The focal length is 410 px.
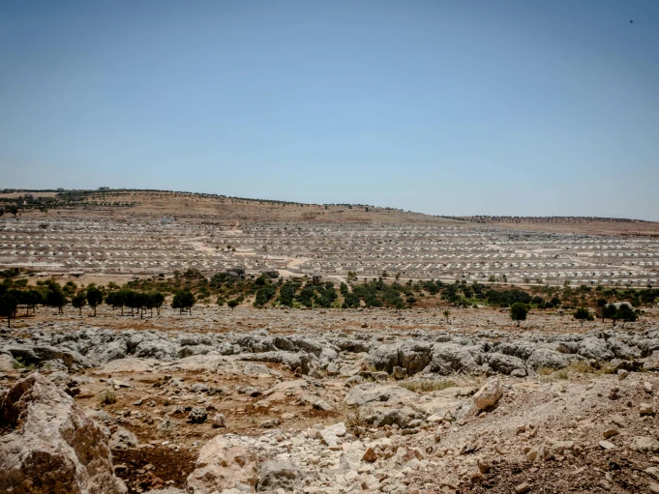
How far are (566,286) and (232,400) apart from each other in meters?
71.3

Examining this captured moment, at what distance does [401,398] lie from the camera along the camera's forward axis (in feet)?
30.7

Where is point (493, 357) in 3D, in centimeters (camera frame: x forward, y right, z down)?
(1345, 545, 369)

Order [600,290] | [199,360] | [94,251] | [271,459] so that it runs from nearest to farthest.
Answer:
[271,459] → [199,360] → [600,290] → [94,251]

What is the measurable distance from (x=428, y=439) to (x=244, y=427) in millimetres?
3708

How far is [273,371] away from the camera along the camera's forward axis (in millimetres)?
12743

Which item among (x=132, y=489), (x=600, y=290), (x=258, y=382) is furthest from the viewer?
(x=600, y=290)

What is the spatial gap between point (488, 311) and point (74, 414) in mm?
46410

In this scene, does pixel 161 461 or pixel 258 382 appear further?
pixel 258 382

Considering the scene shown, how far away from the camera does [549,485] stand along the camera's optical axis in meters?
4.75

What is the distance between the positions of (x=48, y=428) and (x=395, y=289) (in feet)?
197

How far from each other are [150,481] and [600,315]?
45512mm

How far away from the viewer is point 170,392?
10109mm

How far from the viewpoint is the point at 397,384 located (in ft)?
37.6

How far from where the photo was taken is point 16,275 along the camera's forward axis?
203 ft

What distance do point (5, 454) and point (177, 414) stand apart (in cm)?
496

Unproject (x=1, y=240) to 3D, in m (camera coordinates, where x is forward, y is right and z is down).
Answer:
(80.14, -64.24, -1.24)

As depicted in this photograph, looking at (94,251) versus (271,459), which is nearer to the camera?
(271,459)

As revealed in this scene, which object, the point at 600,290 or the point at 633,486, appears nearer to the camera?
the point at 633,486

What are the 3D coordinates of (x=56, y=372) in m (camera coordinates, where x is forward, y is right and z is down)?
(10.88, -7.27, 3.36)

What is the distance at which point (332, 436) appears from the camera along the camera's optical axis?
25.3 feet

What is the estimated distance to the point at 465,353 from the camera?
13.7 metres

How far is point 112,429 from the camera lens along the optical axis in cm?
768
